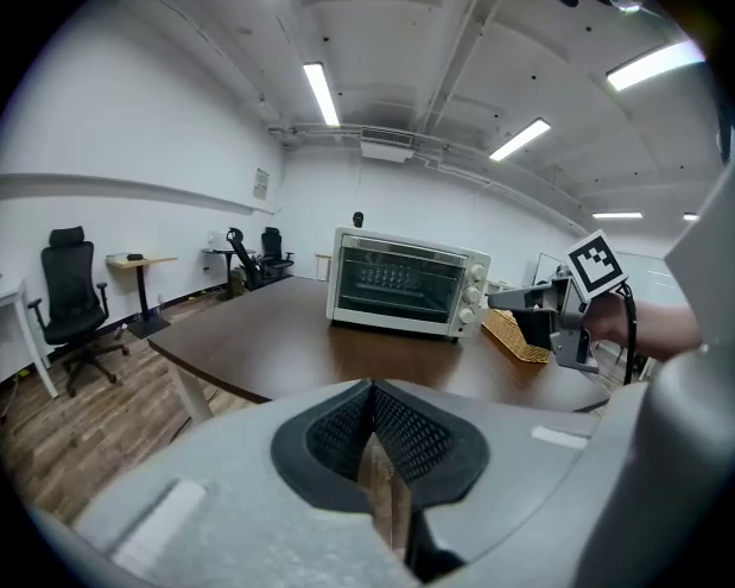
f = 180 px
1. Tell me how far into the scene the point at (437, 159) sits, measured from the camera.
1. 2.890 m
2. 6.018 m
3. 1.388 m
1
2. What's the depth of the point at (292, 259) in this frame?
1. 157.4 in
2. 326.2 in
1
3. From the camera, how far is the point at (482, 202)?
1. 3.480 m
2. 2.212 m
1
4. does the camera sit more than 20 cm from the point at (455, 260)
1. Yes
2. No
1
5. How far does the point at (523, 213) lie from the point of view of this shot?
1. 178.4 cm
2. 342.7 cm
2
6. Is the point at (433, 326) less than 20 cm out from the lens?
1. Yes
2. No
2
